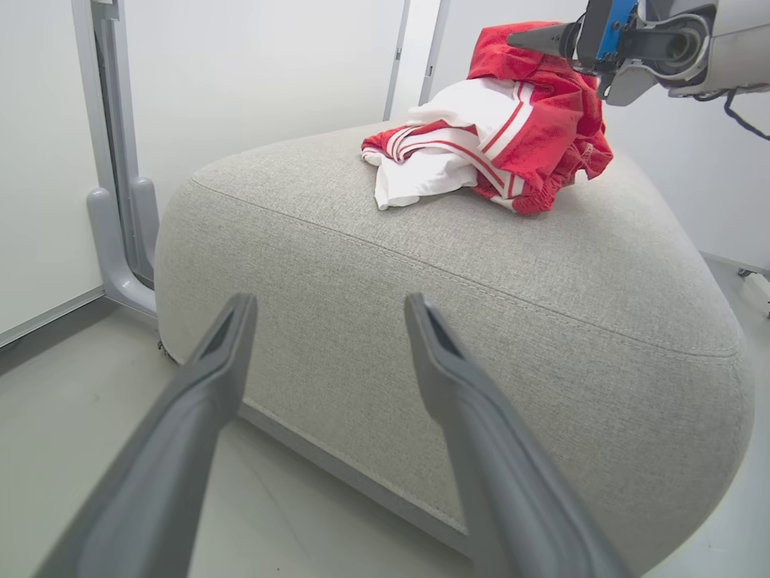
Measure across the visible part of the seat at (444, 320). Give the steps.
True span ≈ 52.1 cm
Edges: (155, 252), (752, 393)
Apparent span = √((752 - 155)² + (393 - 252)²) = 613 px
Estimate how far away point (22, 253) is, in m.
0.519
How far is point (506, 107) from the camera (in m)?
0.317
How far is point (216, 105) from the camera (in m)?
0.748
